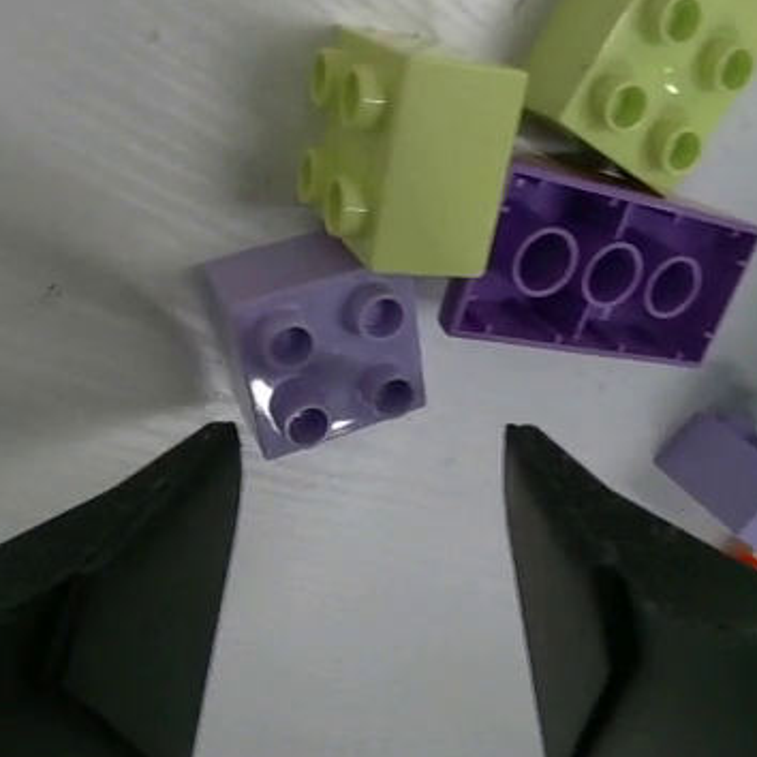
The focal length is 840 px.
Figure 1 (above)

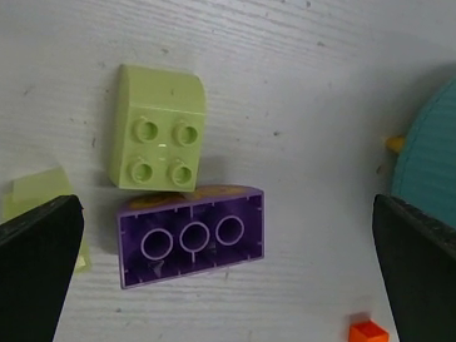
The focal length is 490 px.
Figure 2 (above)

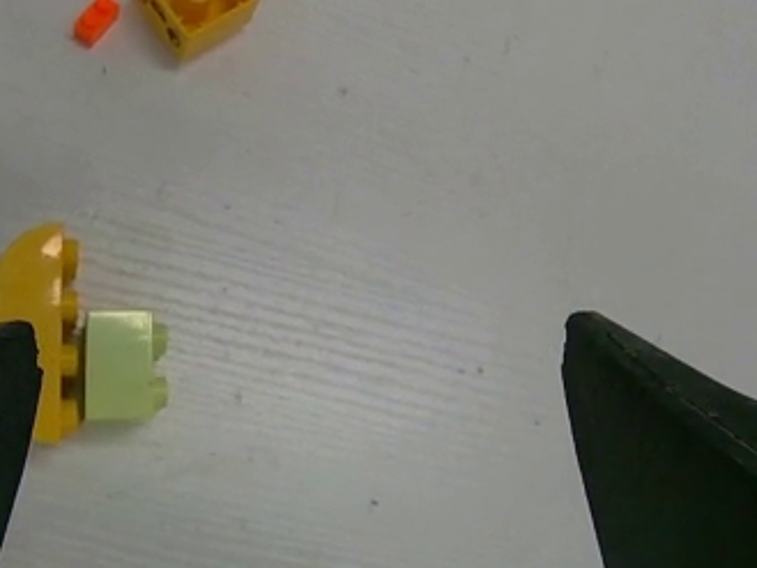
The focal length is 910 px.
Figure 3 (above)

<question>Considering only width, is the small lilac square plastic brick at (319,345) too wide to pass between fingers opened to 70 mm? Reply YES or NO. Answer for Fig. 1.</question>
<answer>NO.</answer>
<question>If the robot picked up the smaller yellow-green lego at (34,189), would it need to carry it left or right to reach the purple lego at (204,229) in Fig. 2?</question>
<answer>Right.</answer>
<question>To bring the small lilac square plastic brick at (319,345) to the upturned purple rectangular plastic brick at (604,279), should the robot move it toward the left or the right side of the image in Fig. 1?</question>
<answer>Right.</answer>
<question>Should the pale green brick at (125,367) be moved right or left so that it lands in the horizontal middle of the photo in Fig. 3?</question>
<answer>Right.</answer>
